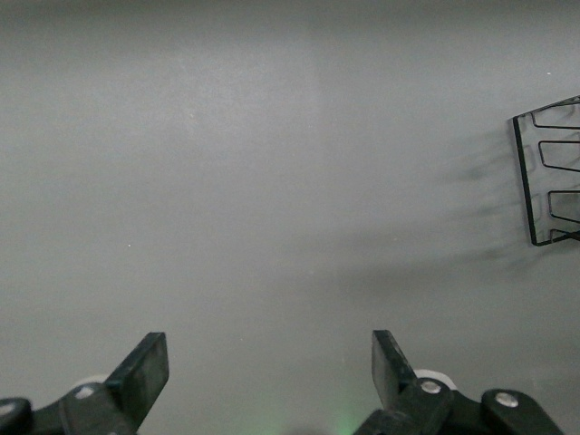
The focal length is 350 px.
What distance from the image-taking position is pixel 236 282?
626 millimetres

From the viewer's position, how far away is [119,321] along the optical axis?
0.643 metres

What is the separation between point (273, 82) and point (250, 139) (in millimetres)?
96

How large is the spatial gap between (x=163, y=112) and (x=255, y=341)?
1.410 feet

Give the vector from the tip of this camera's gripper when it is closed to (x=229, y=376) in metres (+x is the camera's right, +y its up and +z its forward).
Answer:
(-0.109, -0.231, 0.497)

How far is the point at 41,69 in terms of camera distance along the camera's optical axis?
1.845 feet

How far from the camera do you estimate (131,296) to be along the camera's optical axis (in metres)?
0.633

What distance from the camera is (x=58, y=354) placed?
2.152 ft

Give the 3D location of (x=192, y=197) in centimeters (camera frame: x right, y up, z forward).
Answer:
(-17.1, 4.1, 59.8)

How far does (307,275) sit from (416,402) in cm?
52.6

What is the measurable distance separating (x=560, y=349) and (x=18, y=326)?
1004mm

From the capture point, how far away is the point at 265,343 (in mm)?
647

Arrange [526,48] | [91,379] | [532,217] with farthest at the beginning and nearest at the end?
[91,379], [532,217], [526,48]

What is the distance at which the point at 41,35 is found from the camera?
55.3 centimetres

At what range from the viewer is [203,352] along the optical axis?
65.3 centimetres

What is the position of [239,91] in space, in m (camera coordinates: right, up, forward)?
(-0.086, 0.210, 0.565)

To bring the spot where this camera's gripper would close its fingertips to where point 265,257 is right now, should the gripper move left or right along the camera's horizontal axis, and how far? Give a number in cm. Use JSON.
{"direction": "left", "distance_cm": 3.8}

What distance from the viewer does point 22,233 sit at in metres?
0.614

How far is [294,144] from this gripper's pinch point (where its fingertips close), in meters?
0.457

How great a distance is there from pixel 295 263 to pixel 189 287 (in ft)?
0.642

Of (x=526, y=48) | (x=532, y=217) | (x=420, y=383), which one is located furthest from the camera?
(x=532, y=217)

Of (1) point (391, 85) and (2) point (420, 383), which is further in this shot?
(1) point (391, 85)

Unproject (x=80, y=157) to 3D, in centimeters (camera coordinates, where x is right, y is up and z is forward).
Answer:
(-35.9, 10.8, 58.8)

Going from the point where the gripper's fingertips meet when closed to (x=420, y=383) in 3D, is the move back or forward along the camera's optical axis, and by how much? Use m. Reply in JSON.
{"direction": "back", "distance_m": 0.058}

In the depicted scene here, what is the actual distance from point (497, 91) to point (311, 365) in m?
0.571

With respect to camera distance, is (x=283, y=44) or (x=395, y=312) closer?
(x=283, y=44)

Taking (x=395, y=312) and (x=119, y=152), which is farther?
(x=395, y=312)
